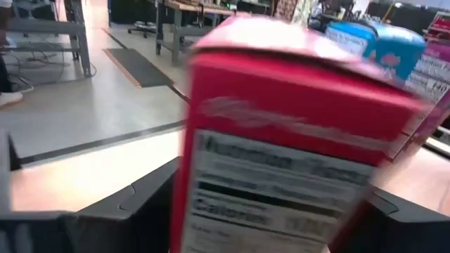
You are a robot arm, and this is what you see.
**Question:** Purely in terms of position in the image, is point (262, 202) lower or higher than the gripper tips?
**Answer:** Point (262, 202) is lower in the image.

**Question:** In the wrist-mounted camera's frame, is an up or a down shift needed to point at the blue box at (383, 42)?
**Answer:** I'd say up.

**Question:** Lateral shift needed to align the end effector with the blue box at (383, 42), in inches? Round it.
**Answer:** 4 in to the right, roughly.

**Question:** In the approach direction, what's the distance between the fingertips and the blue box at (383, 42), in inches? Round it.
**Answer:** Approximately 3 in.

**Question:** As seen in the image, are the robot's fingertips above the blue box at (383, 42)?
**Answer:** No.

